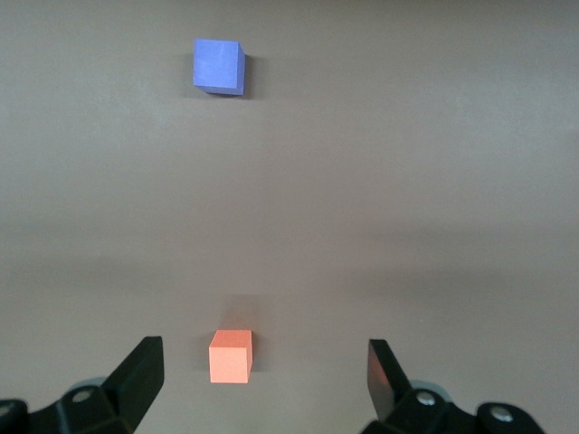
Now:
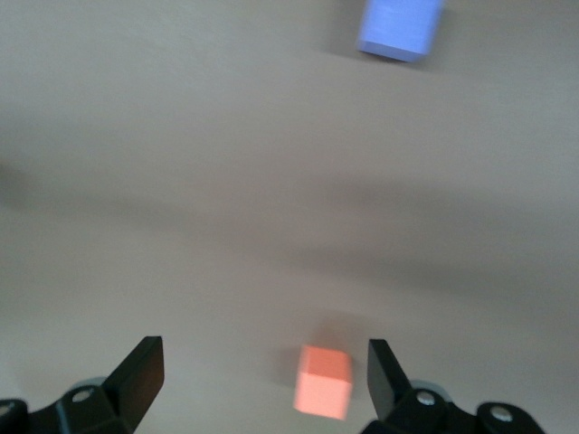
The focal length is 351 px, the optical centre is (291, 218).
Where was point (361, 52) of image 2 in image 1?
[205, 93]
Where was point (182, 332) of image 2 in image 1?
[111, 334]
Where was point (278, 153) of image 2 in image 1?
[162, 174]
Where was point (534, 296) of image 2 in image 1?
[380, 255]
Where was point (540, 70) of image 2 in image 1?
[333, 88]
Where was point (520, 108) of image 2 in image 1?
[328, 116]
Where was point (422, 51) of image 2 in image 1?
[238, 87]
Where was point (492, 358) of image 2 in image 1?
[365, 314]
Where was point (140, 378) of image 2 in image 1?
on the gripper
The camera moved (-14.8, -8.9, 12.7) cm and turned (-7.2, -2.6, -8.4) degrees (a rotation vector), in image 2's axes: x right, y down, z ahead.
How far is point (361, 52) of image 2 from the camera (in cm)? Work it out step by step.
In image 1: (205, 93)
Lens distortion: small
Without the rotation = (205, 93) rotated by (7.2, 2.6, 8.4) degrees = (241, 31)
Parallax in x = 241 - 361 = -120 px
Pixels from centre = 241 - 291 = -50 px
Depth = (focal length * move right - pixels from centre * move ahead) / parallax = (351 * (-14.8) - (-50) * 12.7) / (-120) = (-5194.8 - (-635)) / (-120) = -4559.8 / (-120) = 38.0 cm
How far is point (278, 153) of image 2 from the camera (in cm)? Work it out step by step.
In image 1: (162, 174)
Lens distortion: small
Without the rotation = (162, 174) rotated by (7.2, 2.6, 8.4) degrees = (188, 112)
Parallax in x = 188 - 278 = -90 px
Pixels from centre = 188 - 291 = -103 px
Depth = (focal length * move right - pixels from centre * move ahead) / parallax = (351 * (-14.8) - (-103) * 12.7) / (-90) = (-5194.8 - (-1308.1)) / (-90) = -3886.7 / (-90) = 43.2 cm
